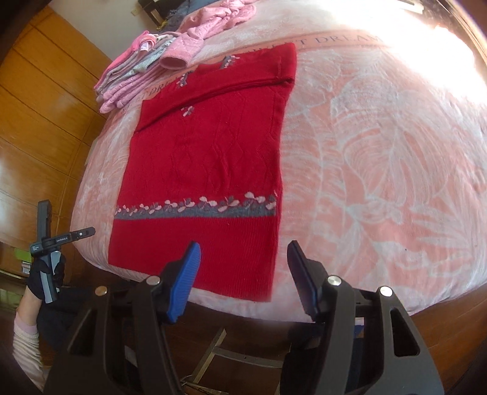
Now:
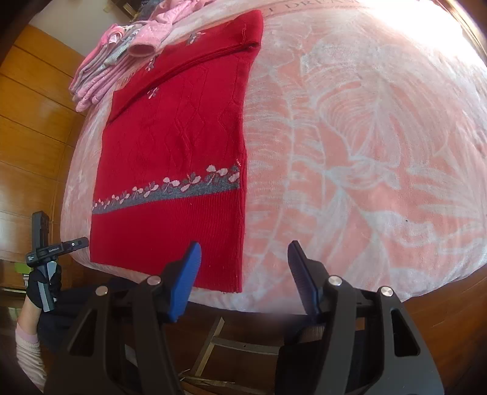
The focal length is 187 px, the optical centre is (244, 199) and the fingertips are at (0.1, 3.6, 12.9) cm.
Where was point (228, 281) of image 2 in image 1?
[260, 292]
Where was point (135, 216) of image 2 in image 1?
[167, 228]
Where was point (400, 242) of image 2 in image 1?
[399, 266]
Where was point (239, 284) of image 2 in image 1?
[270, 295]
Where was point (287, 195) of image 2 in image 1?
[314, 224]
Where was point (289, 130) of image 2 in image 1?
[318, 169]
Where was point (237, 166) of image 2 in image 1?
[274, 196]
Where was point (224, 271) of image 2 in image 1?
[257, 284]
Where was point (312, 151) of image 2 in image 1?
[336, 190]
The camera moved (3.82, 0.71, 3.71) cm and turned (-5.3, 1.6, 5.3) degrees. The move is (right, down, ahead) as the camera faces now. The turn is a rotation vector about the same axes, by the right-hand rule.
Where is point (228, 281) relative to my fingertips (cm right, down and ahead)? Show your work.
In image 1: (260, 292)
Lens distortion: too large to triangulate
Estimated depth ≈ 17.6 cm
Right of the camera ≈ -1.7 cm
Down from the camera ≈ 8.3 cm
Offset = (right, down, depth) - fingertips = (-1.7, 8.3, 17.6) - (0.1, 3.6, 12.9) = (-1.8, 4.7, 4.7) cm
Would closing now pinch that exact spot? no
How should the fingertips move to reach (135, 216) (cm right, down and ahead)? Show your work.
In image 1: (167, 228)
Lens distortion: too large to triangulate
Estimated depth ≈ 26.1 cm
Right of the camera ≈ -17.4 cm
Down from the camera ≈ 2.8 cm
Offset = (right, down, depth) - fingertips = (-17.4, 2.8, 26.1) - (0.1, 3.6, 12.9) = (-17.5, -0.8, 13.2) cm
Would closing now pinch that exact spot? no
